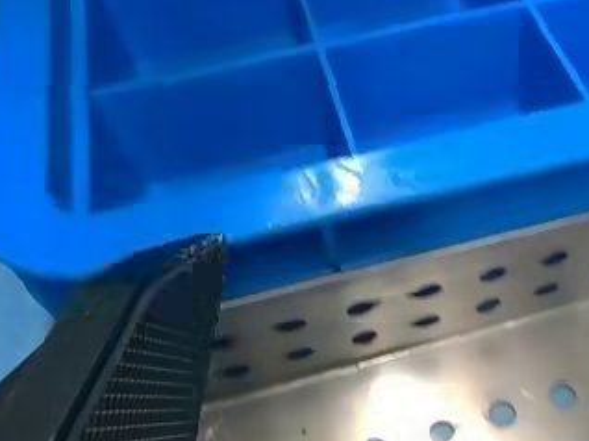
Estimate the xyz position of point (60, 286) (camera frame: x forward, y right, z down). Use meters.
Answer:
(0.130, -0.039, 0.011)

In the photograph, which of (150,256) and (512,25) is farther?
(512,25)

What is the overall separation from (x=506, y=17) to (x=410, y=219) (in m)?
0.07

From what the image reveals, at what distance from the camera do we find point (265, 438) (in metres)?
0.17

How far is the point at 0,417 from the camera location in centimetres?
6.8

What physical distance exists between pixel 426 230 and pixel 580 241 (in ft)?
0.13

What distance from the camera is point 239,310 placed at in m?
0.14

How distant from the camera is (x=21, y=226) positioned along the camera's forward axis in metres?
0.13

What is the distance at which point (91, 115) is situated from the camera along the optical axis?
0.16m

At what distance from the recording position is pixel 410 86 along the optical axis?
7.50 inches

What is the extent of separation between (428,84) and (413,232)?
2.64 inches

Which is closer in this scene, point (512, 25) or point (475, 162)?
point (475, 162)

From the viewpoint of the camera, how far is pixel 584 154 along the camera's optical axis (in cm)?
12.6

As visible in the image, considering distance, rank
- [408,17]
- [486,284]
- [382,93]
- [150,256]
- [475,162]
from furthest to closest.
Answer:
[408,17]
[382,93]
[486,284]
[475,162]
[150,256]

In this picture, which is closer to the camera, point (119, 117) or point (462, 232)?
point (462, 232)

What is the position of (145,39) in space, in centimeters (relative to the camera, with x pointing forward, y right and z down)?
(21.9, -4.3, -5.3)

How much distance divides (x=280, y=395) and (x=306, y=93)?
0.07 meters

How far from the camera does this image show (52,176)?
14.0 centimetres

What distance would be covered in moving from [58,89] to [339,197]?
0.222 ft

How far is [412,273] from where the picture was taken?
5.75 inches

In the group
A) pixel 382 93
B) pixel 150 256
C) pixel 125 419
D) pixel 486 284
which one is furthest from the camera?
pixel 382 93

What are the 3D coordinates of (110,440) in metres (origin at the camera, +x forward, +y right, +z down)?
(0.071, -0.017, 0.020)

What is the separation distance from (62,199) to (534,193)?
8.8 cm
